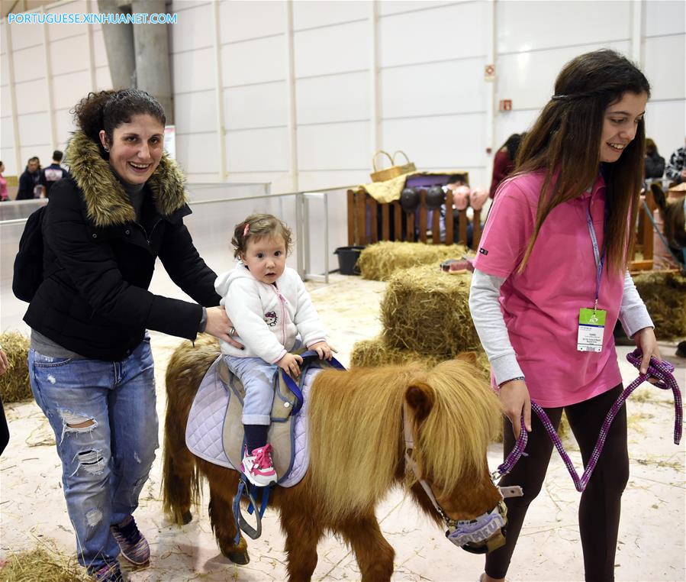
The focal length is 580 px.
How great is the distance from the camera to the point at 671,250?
4.24 meters

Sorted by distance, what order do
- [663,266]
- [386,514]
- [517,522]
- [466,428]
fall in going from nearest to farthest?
[466,428]
[517,522]
[386,514]
[663,266]

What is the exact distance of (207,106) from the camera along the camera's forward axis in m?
11.5

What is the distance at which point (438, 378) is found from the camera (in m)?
1.36

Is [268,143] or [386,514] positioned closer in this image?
[386,514]

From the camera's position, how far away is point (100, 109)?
1.59m

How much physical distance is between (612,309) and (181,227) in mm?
1307

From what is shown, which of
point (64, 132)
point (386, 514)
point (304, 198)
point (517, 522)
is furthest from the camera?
point (64, 132)

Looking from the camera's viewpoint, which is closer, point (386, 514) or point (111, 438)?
point (111, 438)

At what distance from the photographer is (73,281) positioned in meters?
1.56

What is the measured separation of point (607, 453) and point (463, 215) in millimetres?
5813

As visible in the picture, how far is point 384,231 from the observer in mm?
7707

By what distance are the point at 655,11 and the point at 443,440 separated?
757cm

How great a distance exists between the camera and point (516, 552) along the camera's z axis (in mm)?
2072

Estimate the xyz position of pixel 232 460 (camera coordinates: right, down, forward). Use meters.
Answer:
(-0.31, 0.48, 1.64)

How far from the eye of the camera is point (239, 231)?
5.80 feet

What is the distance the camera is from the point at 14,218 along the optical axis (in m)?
6.36

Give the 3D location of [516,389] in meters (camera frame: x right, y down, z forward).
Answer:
(0.40, 0.23, 1.36)

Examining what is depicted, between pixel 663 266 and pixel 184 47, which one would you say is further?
pixel 184 47

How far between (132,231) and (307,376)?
629mm

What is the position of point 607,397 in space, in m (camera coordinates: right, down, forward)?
(0.68, 0.28, 1.51)

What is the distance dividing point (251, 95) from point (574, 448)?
9.56 meters

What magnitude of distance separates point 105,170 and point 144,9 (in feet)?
36.1
